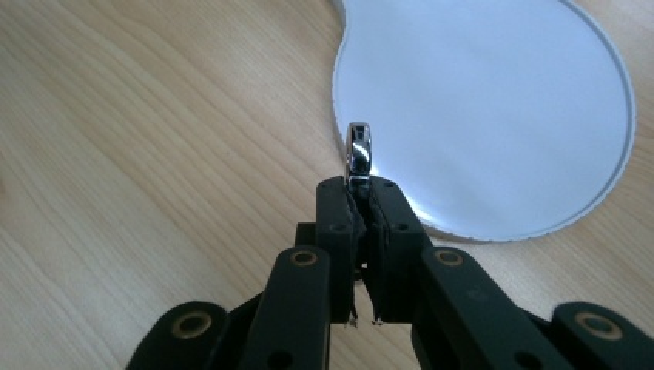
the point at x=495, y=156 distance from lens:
182 mm
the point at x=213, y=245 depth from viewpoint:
184 mm
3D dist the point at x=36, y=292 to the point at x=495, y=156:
260 mm
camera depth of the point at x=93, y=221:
188 mm
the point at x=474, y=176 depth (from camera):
179 mm
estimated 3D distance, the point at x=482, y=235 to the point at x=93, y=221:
212 mm
